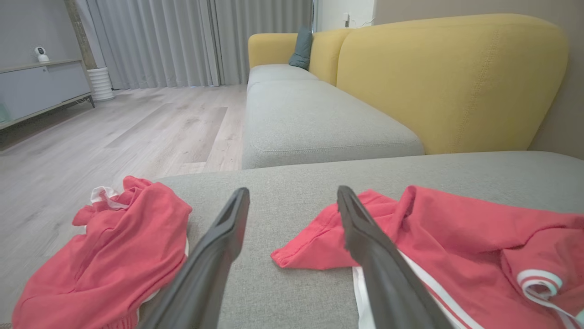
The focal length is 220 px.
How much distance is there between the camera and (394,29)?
0.93 m

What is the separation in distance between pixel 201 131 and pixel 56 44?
86.75 inches

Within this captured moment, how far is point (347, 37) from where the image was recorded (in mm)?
1389

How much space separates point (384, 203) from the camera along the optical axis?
0.30m

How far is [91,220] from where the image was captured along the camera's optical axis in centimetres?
21.3

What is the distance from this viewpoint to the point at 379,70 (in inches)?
39.27

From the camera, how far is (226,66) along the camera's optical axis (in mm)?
3398

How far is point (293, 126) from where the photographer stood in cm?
70.5

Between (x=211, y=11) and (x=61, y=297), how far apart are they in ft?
12.53

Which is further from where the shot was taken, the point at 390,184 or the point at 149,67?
the point at 149,67

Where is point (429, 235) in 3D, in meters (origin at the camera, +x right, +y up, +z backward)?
(0.142, -0.063, -0.228)

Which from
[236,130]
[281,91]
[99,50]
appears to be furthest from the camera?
[99,50]

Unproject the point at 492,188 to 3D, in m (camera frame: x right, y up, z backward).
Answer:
(0.340, -0.023, -0.366)

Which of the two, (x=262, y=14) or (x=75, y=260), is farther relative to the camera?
(x=262, y=14)

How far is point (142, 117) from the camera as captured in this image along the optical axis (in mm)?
2047

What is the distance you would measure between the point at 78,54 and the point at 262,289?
3.66 meters

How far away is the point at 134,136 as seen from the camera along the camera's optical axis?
163.7 centimetres

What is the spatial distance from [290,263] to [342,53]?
1.53 m

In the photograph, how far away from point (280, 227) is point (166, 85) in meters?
3.93

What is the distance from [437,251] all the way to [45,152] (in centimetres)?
215.5

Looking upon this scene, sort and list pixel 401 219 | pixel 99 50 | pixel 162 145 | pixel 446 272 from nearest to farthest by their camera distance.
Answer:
1. pixel 446 272
2. pixel 401 219
3. pixel 162 145
4. pixel 99 50

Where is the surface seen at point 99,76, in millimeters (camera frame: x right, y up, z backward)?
(-2284, 1167, -2532)

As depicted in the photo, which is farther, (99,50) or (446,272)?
(99,50)
